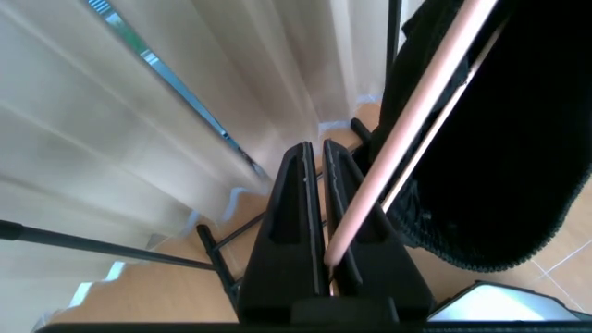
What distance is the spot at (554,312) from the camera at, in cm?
69.9

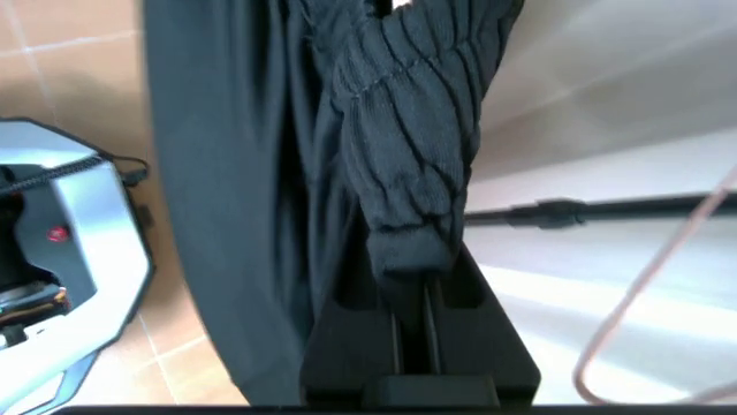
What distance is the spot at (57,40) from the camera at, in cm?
92.9

